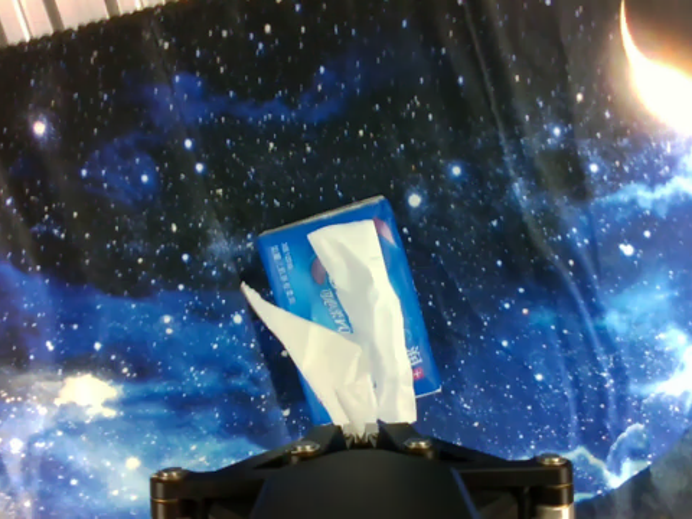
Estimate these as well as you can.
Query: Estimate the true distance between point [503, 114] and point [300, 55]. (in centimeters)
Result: About 15.1 centimetres
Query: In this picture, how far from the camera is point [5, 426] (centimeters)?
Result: About 48.3 centimetres
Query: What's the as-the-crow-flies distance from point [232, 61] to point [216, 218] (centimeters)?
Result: About 11.0 centimetres
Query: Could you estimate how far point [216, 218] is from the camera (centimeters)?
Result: About 47.3 centimetres
